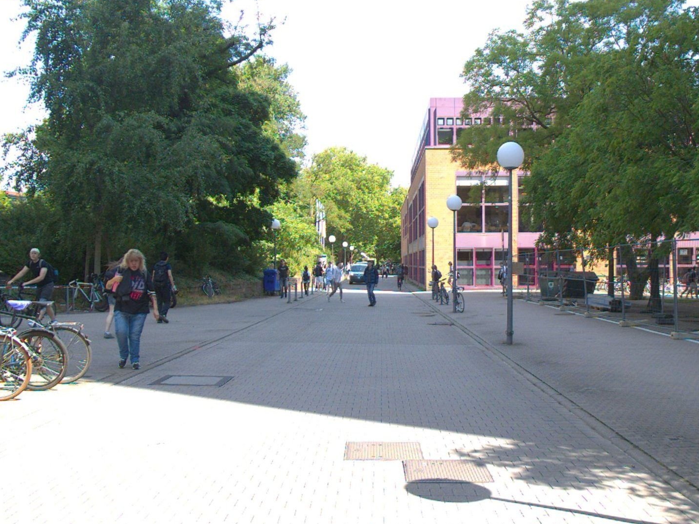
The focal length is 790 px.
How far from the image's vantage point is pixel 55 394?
921cm

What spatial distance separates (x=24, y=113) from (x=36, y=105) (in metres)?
1.26

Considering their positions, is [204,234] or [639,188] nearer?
[639,188]

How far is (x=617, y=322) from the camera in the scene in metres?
20.0

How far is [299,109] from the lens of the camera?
3106 inches

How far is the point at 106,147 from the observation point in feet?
79.7

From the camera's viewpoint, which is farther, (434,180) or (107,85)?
(434,180)

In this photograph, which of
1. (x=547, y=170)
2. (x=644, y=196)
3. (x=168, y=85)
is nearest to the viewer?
(x=644, y=196)

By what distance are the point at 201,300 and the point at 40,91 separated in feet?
32.0

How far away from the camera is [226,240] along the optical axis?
40.3 m

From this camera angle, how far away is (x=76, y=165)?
79.8 feet

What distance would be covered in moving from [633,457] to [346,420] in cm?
284

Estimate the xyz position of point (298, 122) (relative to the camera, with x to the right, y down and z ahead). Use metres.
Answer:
(-4.92, -12.91, 77.17)

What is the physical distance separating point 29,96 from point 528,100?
19820 millimetres

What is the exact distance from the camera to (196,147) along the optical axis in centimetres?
2728

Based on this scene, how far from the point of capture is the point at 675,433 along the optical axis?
23.1 feet

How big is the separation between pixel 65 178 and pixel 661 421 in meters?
21.0

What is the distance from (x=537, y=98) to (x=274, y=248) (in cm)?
2246

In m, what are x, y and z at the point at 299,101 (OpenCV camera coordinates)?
(-4.73, -14.42, 75.13)

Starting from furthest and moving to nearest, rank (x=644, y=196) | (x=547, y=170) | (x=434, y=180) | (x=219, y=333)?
1. (x=434, y=180)
2. (x=547, y=170)
3. (x=644, y=196)
4. (x=219, y=333)

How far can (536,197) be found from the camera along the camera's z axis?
3031cm

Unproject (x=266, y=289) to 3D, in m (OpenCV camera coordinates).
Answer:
(-4.40, 1.41, 42.62)

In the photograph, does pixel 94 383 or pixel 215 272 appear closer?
pixel 94 383
